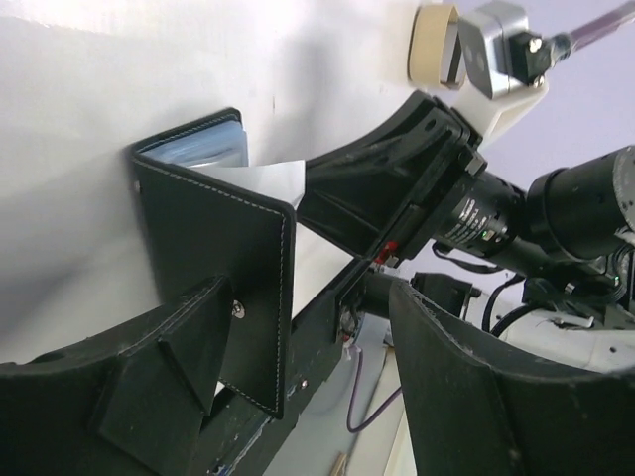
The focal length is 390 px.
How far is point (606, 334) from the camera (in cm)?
28.2
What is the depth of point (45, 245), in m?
0.14
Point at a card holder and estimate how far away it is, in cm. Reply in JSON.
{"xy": [210, 227], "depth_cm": 14.3}
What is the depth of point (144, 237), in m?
0.18
